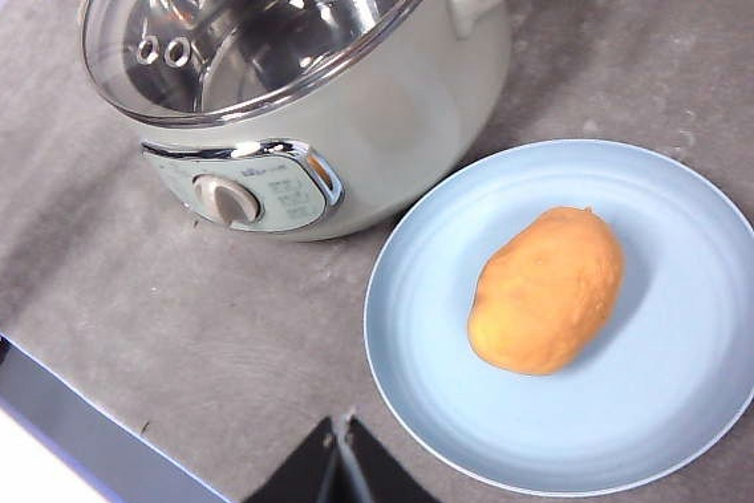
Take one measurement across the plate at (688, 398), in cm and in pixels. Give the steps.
True span ~ 19.9 cm
Edges: (558, 140), (558, 497)
Apparent span = 497 - 140 = 357 px
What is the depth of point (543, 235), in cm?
29.1
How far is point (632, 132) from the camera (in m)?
0.360
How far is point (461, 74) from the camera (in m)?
0.325
